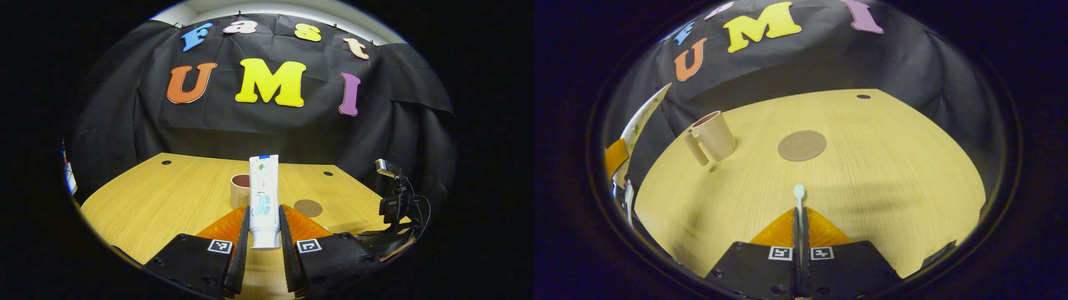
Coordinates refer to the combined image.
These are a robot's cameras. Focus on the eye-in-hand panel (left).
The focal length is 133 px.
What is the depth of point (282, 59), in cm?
53.2
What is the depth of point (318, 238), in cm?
6.7
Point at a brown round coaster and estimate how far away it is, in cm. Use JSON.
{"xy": [307, 207], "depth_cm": 34.6}
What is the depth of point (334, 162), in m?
0.72
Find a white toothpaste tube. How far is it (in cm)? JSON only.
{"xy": [264, 196], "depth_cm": 13.8}
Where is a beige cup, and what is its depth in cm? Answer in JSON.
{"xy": [240, 190], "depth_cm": 27.7}
